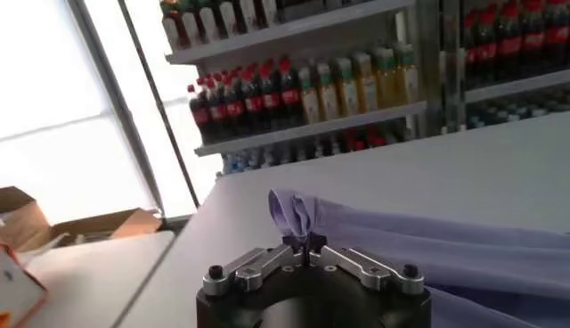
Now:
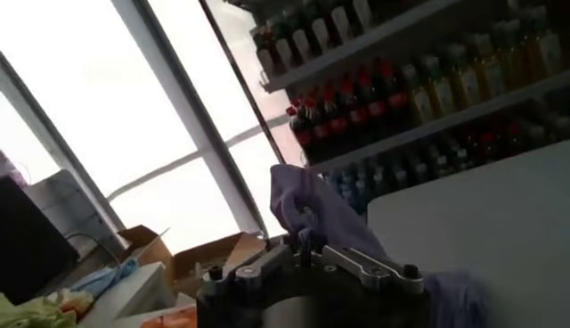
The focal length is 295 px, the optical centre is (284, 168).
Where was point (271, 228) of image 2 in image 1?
[171, 207]
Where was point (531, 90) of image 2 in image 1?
[394, 111]
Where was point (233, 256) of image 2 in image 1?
[121, 231]
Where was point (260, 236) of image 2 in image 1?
[157, 214]
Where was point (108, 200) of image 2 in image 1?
out of view
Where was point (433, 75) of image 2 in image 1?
[322, 81]
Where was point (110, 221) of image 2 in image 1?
out of view
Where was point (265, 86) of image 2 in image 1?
[169, 57]
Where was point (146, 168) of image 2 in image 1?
[30, 123]
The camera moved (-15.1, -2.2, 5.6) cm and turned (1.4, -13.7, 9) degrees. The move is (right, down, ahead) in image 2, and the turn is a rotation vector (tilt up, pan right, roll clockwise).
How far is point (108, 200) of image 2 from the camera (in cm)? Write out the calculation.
In image 1: out of view, so can't triangulate
Estimated depth ≈ 241.1 cm
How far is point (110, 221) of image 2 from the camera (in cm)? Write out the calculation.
In image 1: out of view, so can't triangulate
Estimated depth ≈ 244.0 cm
